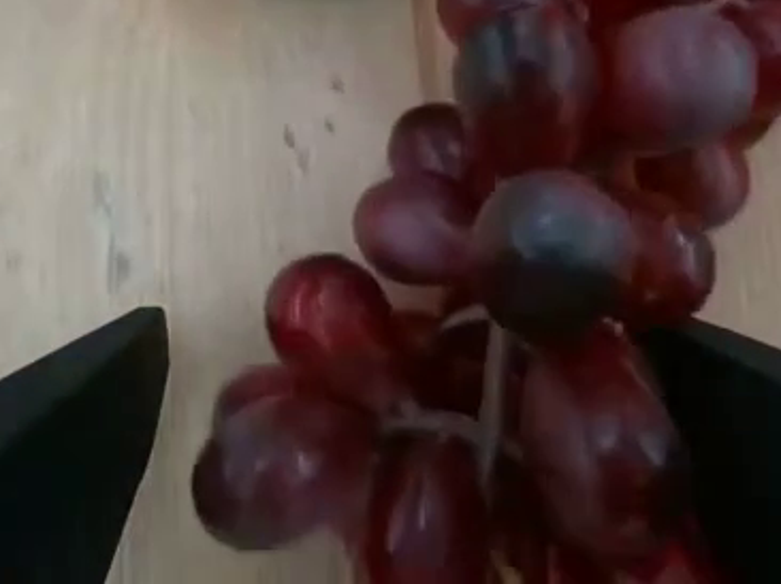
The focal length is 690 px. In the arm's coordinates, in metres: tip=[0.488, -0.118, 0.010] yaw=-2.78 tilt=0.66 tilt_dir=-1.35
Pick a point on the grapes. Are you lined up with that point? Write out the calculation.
Grapes: at (562, 222)
Where the gripper would land if lowered straight down: (393, 328)
Gap right in the picture ≈ 0.011 m
Gap up in the picture ≈ 0.006 m
Picture right, in the arm's axes = (cos(yaw), sin(yaw)) = (cos(-2.78), sin(-2.78)) = (-0.935, -0.354)
Picture up, in the arm's axes = (-sin(yaw), cos(yaw)) = (0.354, -0.935)
Move = gap right × picture right + gap up × picture up = 0.011 × (-0.935, -0.354) + 0.006 × (0.354, -0.935) = (-0.008, -0.010) m
Target = tip + move = (0.488, -0.118) + (-0.008, -0.010) = (0.480, -0.128) m
Length of the move = √((-0.008)² + (-0.010)²) = 0.013 m
Lined up (within 0.02 m)? 0.013 < 0.02, so yes
